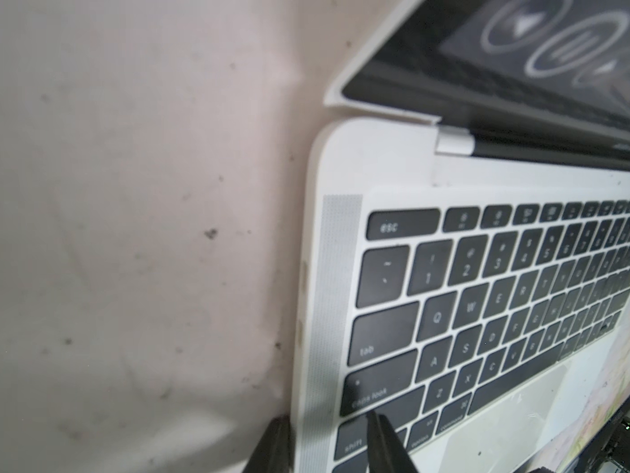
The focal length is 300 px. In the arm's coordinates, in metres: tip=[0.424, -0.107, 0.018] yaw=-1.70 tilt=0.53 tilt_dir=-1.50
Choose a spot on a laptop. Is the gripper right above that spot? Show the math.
Laptop: pixel (493, 201)
Going straight down, the gripper lands at: (328, 433)
Gap right in the picture ≈ 0.055 m
Gap up in the picture ≈ 0.065 m
Picture right, in the arm's axes = (cos(yaw), sin(yaw)) = (cos(-1.70), sin(-1.70)) = (-0.129, -0.992)
Picture up, in the arm's axes = (-sin(yaw), cos(yaw)) = (0.992, -0.129)
Move = gap right * picture right + gap up * picture up = 0.055 * (-0.129, -0.992) + 0.065 * (0.992, -0.129) = (0.057, -0.063) m
Target = tip + move = (0.424, -0.107) + (0.057, -0.063) = (0.481, -0.170) m
Length of the move = sqrt(0.057^2 + (-0.063)^2) = 0.085 m
Lined up (within 0.02 m)? 0.085 >= 0.02, so no
